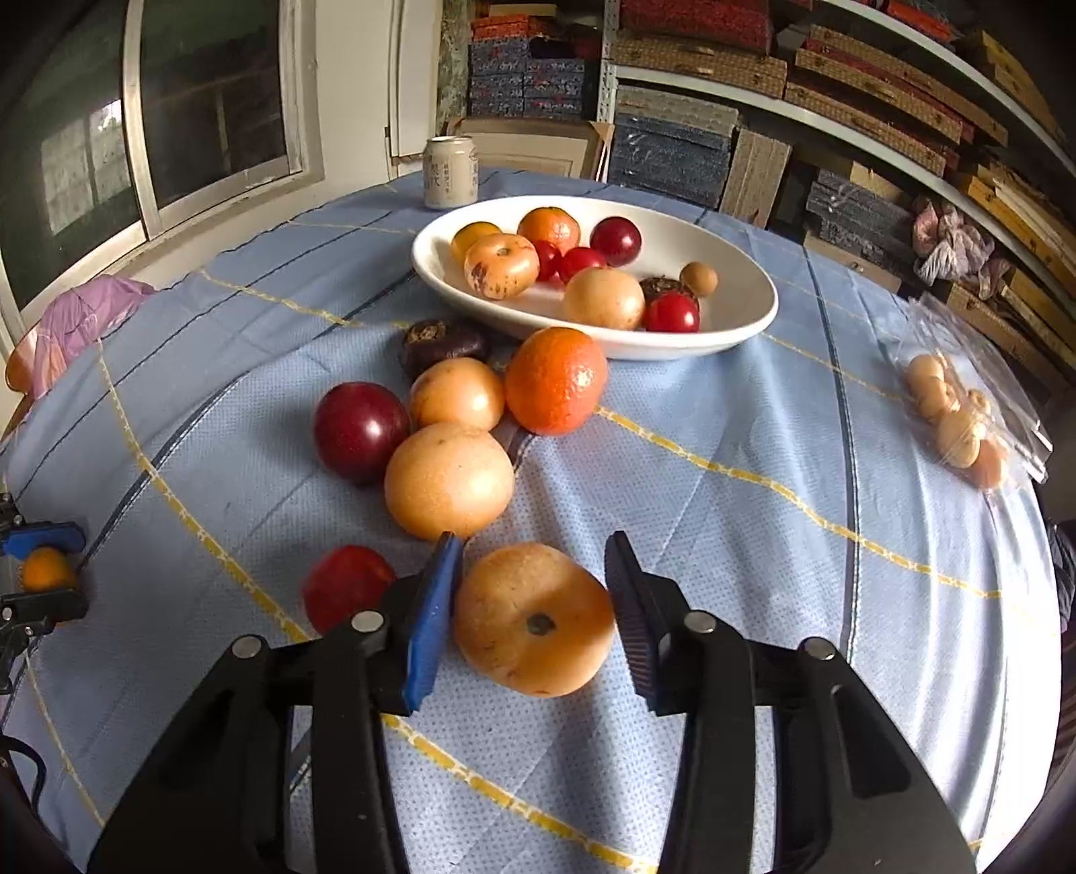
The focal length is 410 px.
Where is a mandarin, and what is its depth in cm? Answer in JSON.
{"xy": [557, 380], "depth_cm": 15.7}
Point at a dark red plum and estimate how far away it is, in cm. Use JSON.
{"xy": [362, 431], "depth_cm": 14.5}
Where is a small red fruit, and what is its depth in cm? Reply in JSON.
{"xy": [347, 596], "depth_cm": 10.8}
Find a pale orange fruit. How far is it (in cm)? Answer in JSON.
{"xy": [535, 619], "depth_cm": 9.9}
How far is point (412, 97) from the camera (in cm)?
108.5
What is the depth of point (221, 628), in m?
0.111
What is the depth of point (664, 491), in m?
0.167
